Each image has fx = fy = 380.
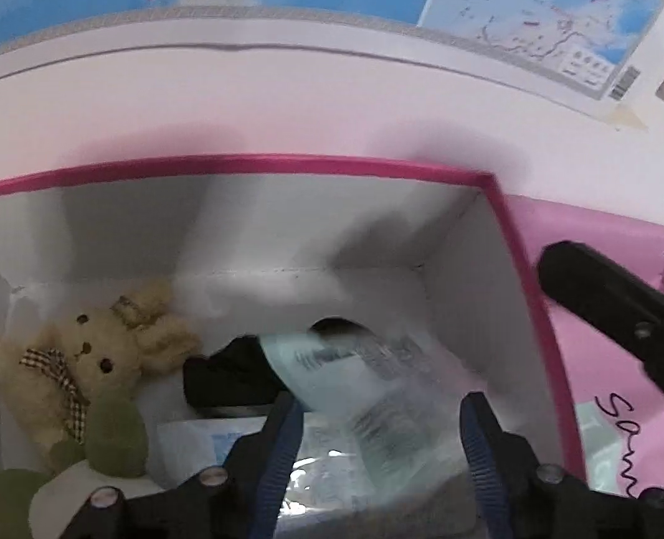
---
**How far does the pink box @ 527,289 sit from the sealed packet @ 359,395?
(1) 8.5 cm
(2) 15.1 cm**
1

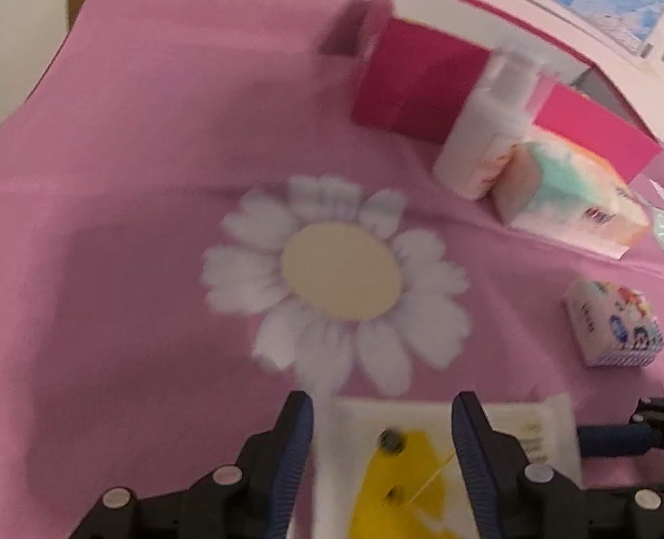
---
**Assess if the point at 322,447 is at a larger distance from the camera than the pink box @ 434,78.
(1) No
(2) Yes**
1

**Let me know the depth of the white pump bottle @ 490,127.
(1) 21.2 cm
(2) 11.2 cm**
1

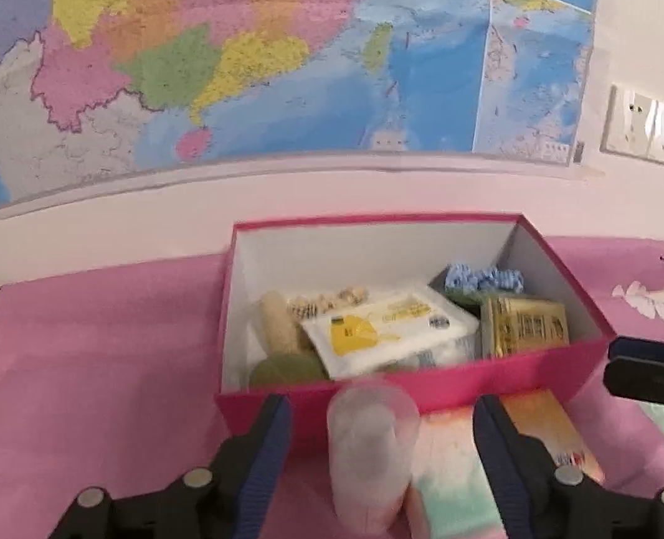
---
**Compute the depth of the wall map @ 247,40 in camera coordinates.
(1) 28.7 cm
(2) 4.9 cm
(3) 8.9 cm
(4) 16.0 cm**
1

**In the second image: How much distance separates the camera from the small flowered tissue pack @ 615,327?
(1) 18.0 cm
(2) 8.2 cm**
1

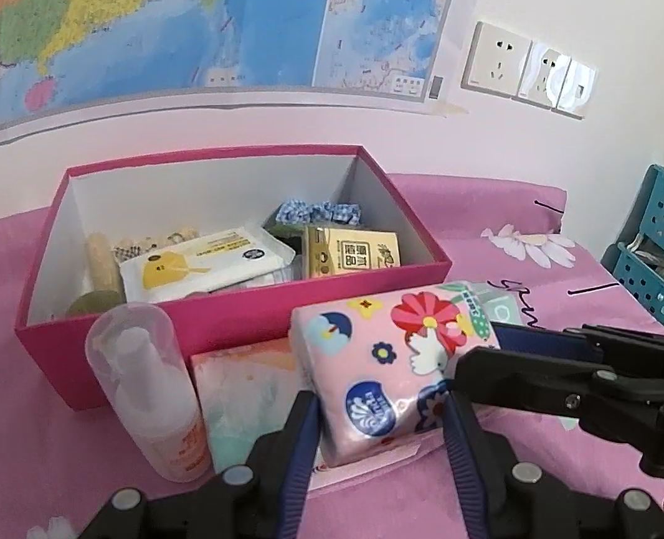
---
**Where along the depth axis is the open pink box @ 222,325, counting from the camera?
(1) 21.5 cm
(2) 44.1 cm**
1

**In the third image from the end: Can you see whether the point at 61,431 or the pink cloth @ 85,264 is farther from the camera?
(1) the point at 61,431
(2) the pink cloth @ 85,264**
2

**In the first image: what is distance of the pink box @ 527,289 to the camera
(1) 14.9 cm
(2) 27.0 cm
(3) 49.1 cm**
1

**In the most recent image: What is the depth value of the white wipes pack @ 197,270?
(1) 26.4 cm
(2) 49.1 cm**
1

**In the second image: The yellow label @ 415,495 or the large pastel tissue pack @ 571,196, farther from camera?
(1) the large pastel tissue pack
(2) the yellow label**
1

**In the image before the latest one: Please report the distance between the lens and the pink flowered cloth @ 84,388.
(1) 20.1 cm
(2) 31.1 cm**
2

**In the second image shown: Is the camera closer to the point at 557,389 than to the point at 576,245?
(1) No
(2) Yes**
2

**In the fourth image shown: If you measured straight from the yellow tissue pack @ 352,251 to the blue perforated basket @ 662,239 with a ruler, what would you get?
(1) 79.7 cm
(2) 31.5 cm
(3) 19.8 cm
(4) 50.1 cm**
1

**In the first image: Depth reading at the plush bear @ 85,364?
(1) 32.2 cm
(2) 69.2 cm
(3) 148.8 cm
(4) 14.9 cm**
4

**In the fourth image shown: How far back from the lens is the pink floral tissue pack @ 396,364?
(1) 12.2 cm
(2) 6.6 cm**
1

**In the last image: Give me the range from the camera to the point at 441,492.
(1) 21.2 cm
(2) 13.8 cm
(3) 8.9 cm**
1

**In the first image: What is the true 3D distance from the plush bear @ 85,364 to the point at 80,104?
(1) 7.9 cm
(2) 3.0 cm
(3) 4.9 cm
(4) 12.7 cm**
4

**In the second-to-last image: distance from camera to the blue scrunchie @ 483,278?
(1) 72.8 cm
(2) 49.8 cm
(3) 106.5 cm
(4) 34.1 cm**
4

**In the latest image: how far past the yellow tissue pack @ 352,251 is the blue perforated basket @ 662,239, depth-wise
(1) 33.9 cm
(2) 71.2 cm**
1

